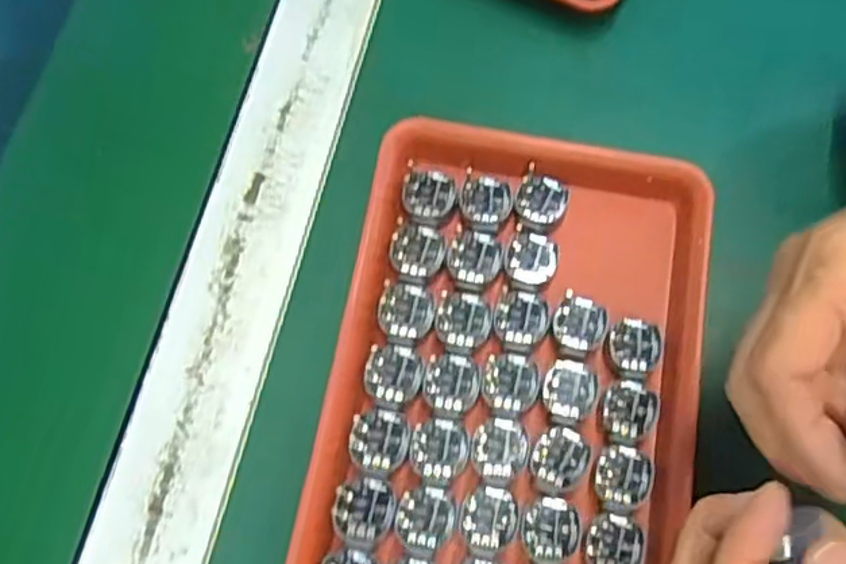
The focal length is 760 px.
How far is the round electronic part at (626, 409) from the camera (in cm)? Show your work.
Edge pixels: (629, 382), (629, 445)
Physical size ≈ 2.8 cm
Apparent size = 445 - 382 = 63 px
Depth = focal length * physical size / apparent size = 760 * 2.8 / 63 = 33.8 cm
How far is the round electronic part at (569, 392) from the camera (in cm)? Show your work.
Edge pixels: (569, 359), (569, 424)
Physical size ≈ 2.9 cm
Apparent size = 424 - 359 = 65 px
Depth = focal length * physical size / apparent size = 760 * 2.9 / 65 = 33.9 cm
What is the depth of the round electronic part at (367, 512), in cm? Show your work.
Edge pixels: (363, 476), (363, 548)
Physical size ≈ 3.0 cm
Apparent size = 548 - 476 = 72 px
Depth = focal length * physical size / apparent size = 760 * 3.0 / 72 = 31.7 cm
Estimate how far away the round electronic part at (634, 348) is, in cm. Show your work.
Edge pixels: (634, 318), (634, 379)
Physical size ≈ 2.8 cm
Apparent size = 379 - 318 = 61 px
Depth = focal length * physical size / apparent size = 760 * 2.8 / 61 = 34.9 cm
